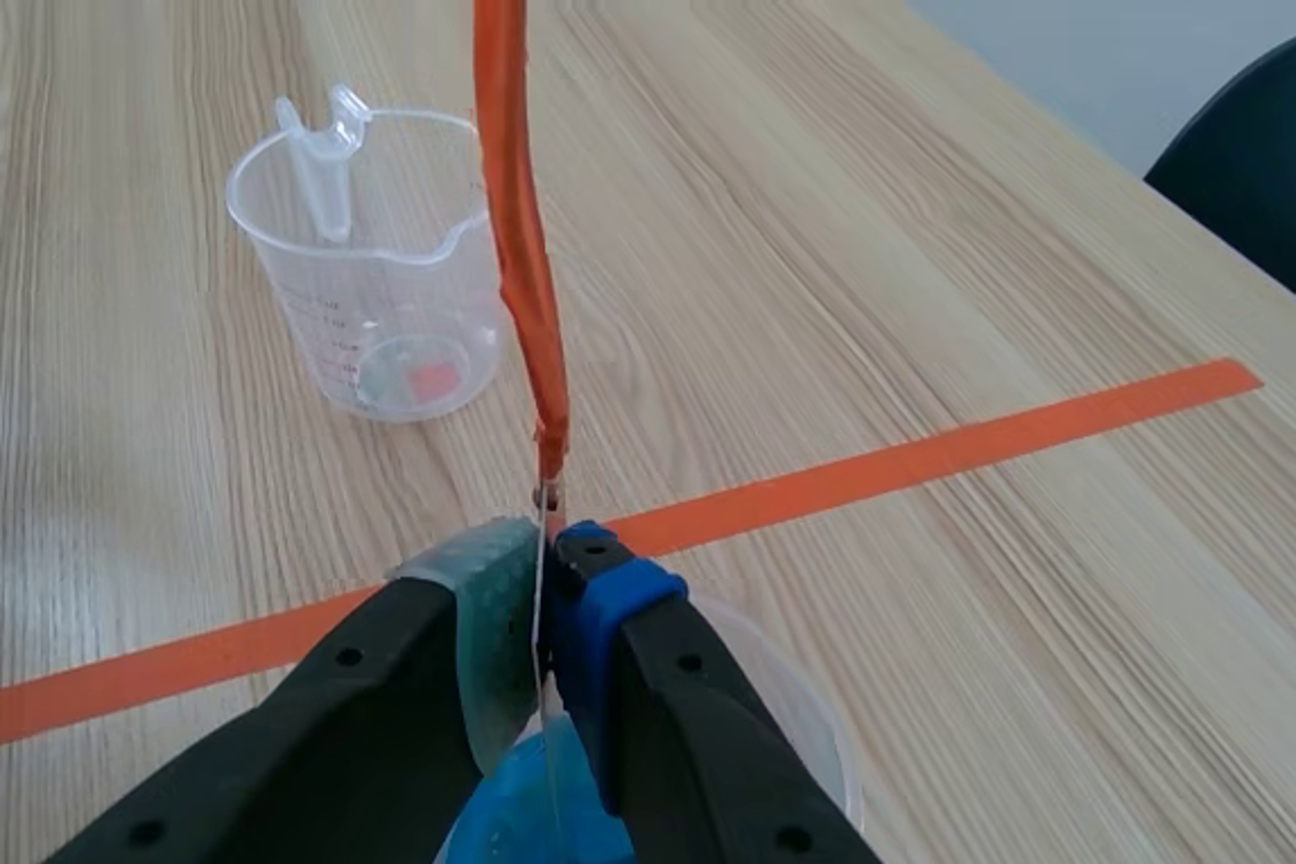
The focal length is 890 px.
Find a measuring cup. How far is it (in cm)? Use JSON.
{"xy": [363, 213], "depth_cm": 34.3}
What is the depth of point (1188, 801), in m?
0.26
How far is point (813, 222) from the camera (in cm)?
43.5
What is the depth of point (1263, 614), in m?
0.30
